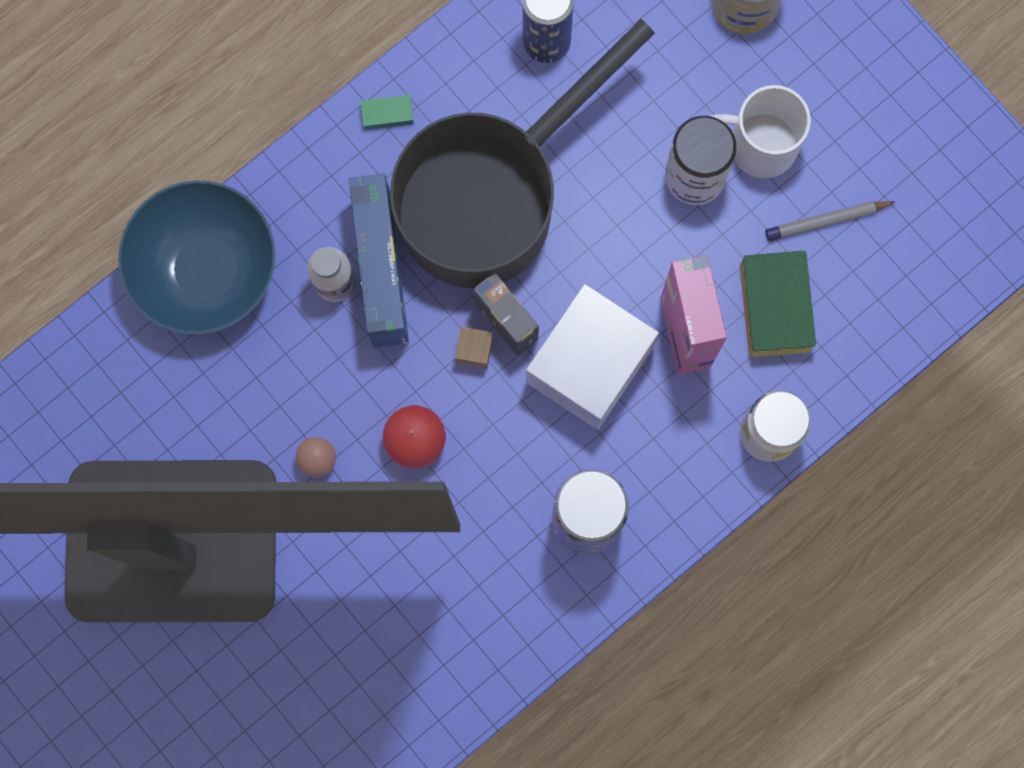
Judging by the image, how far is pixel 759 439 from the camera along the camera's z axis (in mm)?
2011

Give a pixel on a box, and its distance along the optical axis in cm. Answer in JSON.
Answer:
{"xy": [591, 356], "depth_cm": 203.8}

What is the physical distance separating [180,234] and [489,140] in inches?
13.70

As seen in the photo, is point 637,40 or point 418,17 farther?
point 418,17

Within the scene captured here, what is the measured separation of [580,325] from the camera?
80.44 inches

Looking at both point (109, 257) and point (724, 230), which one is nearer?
point (724, 230)

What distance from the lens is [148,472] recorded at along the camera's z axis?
209.5 centimetres

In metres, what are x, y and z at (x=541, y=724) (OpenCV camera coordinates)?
(0.044, 0.510, 2.975)

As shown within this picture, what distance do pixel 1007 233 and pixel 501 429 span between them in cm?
58.5

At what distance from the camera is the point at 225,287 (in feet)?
7.00

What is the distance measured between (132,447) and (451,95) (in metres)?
0.51

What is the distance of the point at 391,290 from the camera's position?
6.712ft

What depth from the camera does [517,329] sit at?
204.6cm

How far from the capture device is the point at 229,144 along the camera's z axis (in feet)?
10.24

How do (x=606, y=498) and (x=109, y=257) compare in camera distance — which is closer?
(x=606, y=498)

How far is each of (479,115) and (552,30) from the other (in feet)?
0.38

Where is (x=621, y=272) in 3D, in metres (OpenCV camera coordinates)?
(0.118, -0.120, 2.135)

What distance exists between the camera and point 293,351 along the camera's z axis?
2125 millimetres
